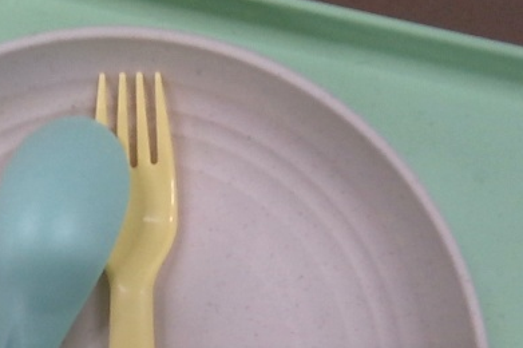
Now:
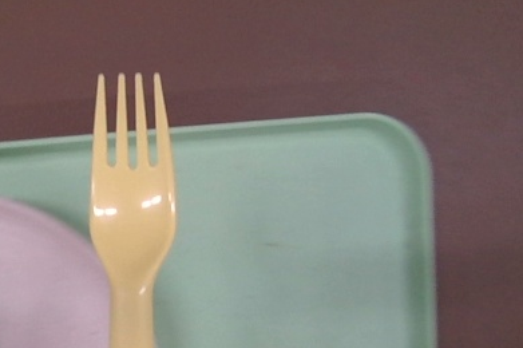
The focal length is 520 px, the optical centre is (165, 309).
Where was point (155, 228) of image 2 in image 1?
moved
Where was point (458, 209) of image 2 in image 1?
out of view
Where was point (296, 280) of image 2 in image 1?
out of view
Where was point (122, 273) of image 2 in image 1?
moved
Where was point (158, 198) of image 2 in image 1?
moved
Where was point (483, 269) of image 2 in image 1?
out of view
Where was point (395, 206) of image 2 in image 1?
out of view
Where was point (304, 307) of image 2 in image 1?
out of view
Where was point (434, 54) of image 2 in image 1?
out of view
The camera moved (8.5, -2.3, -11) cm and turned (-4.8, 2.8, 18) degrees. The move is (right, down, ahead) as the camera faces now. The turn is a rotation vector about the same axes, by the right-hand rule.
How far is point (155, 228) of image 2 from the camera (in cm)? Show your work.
Match in image 1: it moved, so can't triangulate
Depth by eye ≈ 14.3 cm
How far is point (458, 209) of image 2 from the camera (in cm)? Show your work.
Match in image 1: out of view, so can't triangulate
Depth by eye ≈ 28.0 cm
